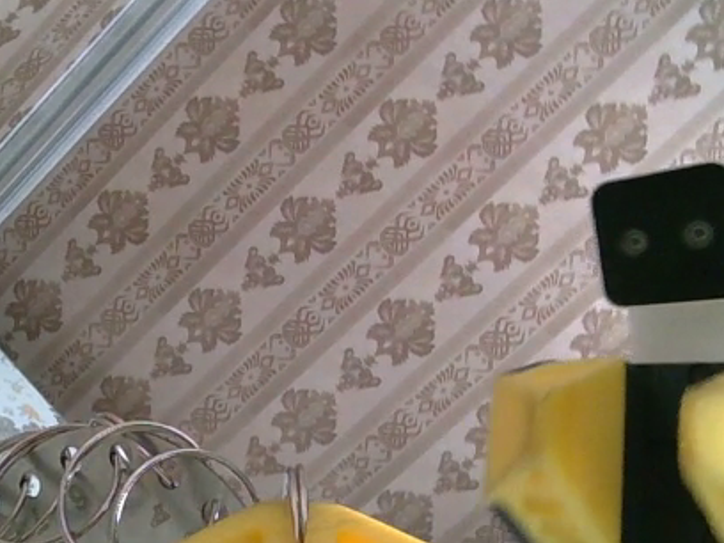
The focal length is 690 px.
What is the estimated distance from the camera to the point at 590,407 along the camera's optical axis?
181mm

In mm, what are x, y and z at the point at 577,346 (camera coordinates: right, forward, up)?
(206, 692, -73)

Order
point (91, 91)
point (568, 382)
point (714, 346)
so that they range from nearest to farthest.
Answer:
point (568, 382) < point (714, 346) < point (91, 91)

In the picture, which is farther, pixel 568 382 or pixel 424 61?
pixel 424 61

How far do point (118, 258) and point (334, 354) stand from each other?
24.7 centimetres

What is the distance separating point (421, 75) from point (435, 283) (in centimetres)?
20.3

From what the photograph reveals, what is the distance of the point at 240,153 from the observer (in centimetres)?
69.4

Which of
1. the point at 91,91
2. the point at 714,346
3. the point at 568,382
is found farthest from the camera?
the point at 91,91

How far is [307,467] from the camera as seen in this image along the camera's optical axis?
2.316ft

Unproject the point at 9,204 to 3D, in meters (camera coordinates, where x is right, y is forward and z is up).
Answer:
(-0.374, 0.699, 0.071)

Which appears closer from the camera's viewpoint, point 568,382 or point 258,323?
point 568,382

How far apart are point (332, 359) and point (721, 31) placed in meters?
0.47

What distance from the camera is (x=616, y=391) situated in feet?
0.65

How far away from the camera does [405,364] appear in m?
0.70

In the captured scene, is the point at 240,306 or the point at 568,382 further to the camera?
the point at 240,306

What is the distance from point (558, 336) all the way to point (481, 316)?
0.245 feet

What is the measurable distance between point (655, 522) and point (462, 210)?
505 millimetres

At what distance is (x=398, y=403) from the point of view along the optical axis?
2.296ft

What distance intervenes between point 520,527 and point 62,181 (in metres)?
0.65

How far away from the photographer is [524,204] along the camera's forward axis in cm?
68.7

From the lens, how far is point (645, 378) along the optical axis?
214 millimetres

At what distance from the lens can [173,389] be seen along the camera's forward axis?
2.322 feet

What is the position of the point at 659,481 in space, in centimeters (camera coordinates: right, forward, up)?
(8.4, 20.5, -6.0)
